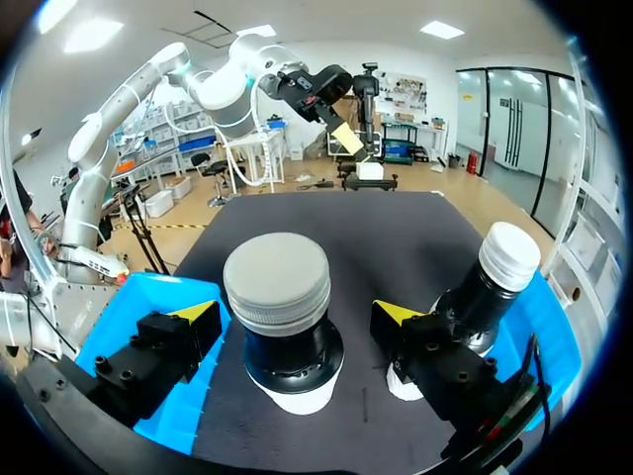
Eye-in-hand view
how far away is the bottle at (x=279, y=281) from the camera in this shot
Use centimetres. 7.1 cm.
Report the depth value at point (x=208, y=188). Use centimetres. 286.3 cm.
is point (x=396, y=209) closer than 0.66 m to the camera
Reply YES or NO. YES.
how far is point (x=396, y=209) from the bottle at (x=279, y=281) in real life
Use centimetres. 50.0 cm.
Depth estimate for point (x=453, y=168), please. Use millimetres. 3234 mm.
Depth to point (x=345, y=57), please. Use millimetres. 2917 mm.
